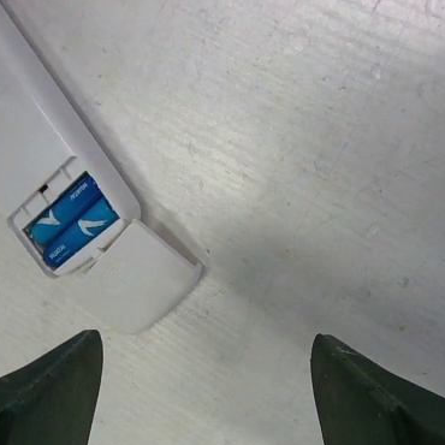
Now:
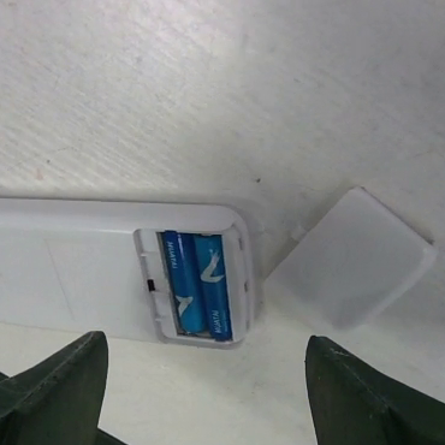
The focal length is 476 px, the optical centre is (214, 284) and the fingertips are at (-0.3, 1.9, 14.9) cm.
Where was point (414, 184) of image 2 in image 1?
[325, 245]
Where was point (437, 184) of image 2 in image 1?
[342, 244]
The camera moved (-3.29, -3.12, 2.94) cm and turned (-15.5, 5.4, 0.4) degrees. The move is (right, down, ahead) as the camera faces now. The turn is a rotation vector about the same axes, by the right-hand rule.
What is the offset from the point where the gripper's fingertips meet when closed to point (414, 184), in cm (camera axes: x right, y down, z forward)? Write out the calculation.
Same point in image 1: (325, 245)
Lens distortion: small
Without the rotation = (325, 245) rotated by (15.5, -5.4, -0.4) degrees = (283, 110)
Parallax in x = 283 - 414 = -131 px
Pixels from centre = 283 - 214 = 69 px
Depth = (focal length * move right - pixels from centre * move ahead) / parallax = (476 * (-3.29) - 69 * 2.94) / (-131) = (-1566.04 - 202.86) / (-131) = -1768.9 / (-131) = 13.5 cm
Right of the camera = (x - centre x) * depth / focal length = (414 - 214) * 13.5 / 476 = 5.7 cm
Down from the camera = (y - centre y) * depth / focal length = (184 - 284) * 13.5 / 476 = -2.8 cm
From the fingertips = (right, down, depth) - fingertips = (5.7, -2.8, 13.5) - (-0.3, 1.9, 14.9) = (6.0, -4.7, -1.4) cm
Is that point where the fingertips would close? no
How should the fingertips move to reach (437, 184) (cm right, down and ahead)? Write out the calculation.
Same point in image 1: (342, 244)
Lens distortion: small
Without the rotation = (342, 244) rotated by (15.5, -5.4, -0.4) degrees = (300, 109)
Parallax in x = 300 - 437 = -137 px
Pixels from centre = 300 - 214 = 86 px
Depth = (focal length * move right - pixels from centre * move ahead) / parallax = (476 * (-3.29) - 86 * 2.94) / (-137) = (-1566.04 - 252.84) / (-137) = -1818.88 / (-137) = 13.3 cm
Right of the camera = (x - centre x) * depth / focal length = (437 - 214) * 13.3 / 476 = 6.2 cm
Down from the camera = (y - centre y) * depth / focal length = (184 - 284) * 13.3 / 476 = -2.8 cm
From the fingertips = (right, down, depth) - fingertips = (6.2, -2.8, 13.3) - (-0.3, 1.9, 14.9) = (6.5, -4.7, -1.6) cm
Is that point where the fingertips would close? no
